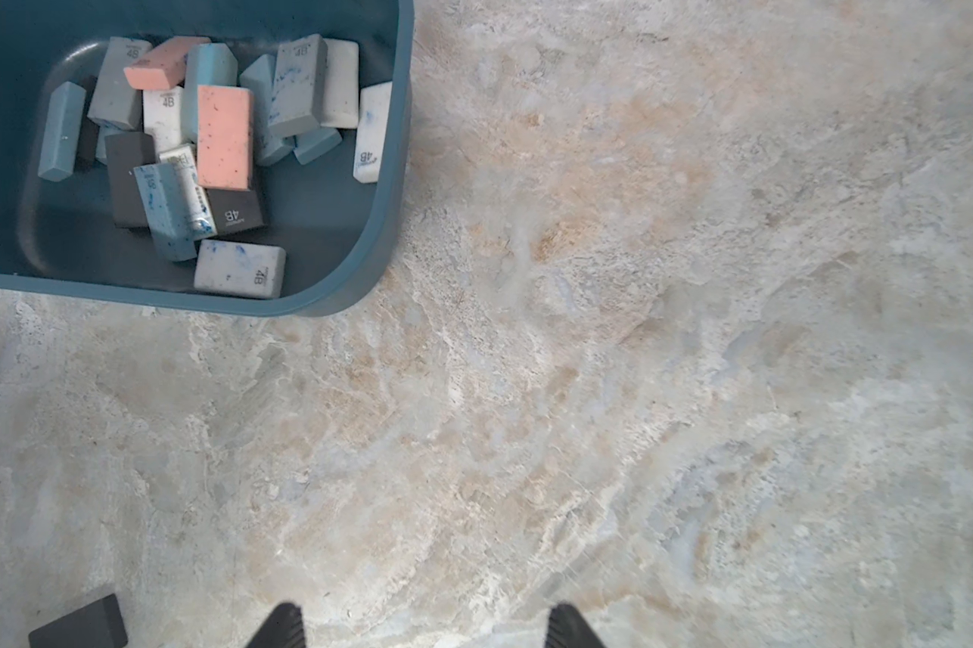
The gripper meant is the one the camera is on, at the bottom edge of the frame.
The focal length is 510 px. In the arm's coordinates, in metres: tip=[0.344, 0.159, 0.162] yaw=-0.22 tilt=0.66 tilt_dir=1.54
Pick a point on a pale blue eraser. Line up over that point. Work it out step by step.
Pale blue eraser: at (65, 102)
Going straight down, the gripper lands at: (478, 521)
Offset right in the image ≈ -0.207 m
Offset up in the image ≈ 0.193 m
Image right, in the arm's axes = (cos(yaw), sin(yaw)) = (cos(-0.22), sin(-0.22)) = (0.976, -0.218)
Image up, in the arm's axes = (-sin(yaw), cos(yaw)) = (0.218, 0.976)
Move = offset right × image right + offset up × image up = -0.207 × (0.976, -0.218) + 0.193 × (0.218, 0.976) = (-0.160, 0.233) m
New position = tip + move = (0.344, 0.159) + (-0.160, 0.233) = (0.184, 0.392) m
Length of the move = √((-0.160)² + 0.233²) = 0.283 m
Lined up before the move (within 0.02 m)? 0.283 ≥ 0.02, so no
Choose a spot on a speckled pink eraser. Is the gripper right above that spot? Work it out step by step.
Speckled pink eraser: at (227, 165)
Going straight down, the gripper lands at: (478, 521)
Offset right in the image ≈ -0.118 m
Offset up in the image ≈ 0.156 m
Image right, in the arm's axes = (cos(yaw), sin(yaw)) = (cos(-0.22), sin(-0.22)) = (0.976, -0.218)
Image up, in the arm's axes = (-sin(yaw), cos(yaw)) = (0.218, 0.976)
Move = offset right × image right + offset up × image up = -0.118 × (0.976, -0.218) + 0.156 × (0.218, 0.976) = (-0.081, 0.178) m
New position = tip + move = (0.344, 0.159) + (-0.081, 0.178) = (0.263, 0.337) m
Length of the move = √((-0.081)² + 0.178²) = 0.196 m
Lined up (within 0.02 m)? 0.196 ≥ 0.02, so no
